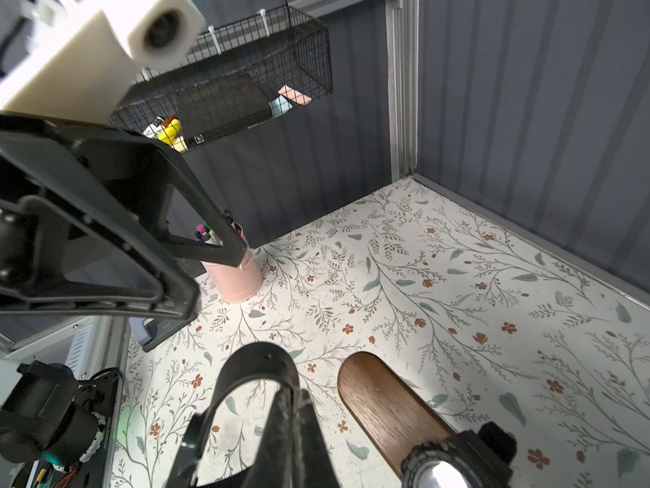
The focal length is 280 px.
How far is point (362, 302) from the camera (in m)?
0.467
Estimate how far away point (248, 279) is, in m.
0.521
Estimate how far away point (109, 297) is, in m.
0.111
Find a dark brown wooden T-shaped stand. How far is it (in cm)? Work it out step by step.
Position in the image: (400, 423)
Endpoints: (361, 427), (410, 389)
Size in pixels = sqrt((410 - 361)**2 + (427 - 389)**2) = 62 px
Real size ~ 4.6 cm
Distance = focal length * real size / size in pixels = 280 * 4.6 / 62 = 20.8 cm
